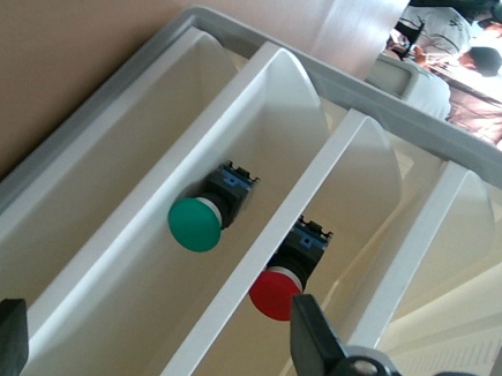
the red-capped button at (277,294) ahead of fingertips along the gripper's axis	11.4 cm
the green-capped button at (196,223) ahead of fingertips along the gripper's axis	13.1 cm
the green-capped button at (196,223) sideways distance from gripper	1.5 cm to the right
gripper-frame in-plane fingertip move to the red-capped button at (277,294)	6.6 cm to the right, 4.7 cm down
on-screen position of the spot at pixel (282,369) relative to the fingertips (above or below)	below
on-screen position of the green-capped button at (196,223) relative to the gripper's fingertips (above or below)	above
